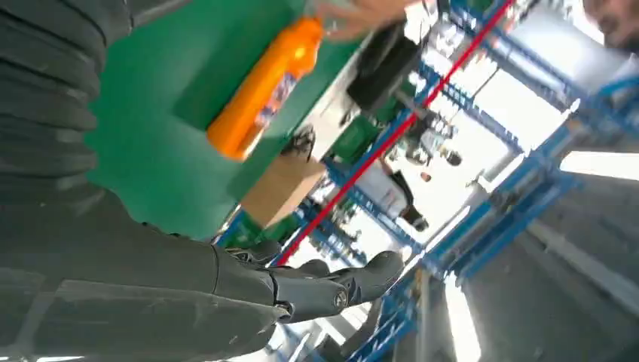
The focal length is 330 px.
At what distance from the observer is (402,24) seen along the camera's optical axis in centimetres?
80.6

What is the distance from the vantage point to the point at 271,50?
51.7 cm

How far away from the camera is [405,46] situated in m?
0.93

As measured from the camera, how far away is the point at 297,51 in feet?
1.68

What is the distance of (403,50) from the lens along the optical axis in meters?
0.93

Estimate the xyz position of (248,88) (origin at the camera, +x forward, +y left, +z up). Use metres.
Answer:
(0.527, 0.116, 0.153)

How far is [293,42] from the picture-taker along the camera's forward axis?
1.670ft

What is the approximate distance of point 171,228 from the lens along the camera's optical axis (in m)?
0.78

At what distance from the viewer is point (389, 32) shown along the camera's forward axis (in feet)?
2.68

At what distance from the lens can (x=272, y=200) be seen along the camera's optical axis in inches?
38.90
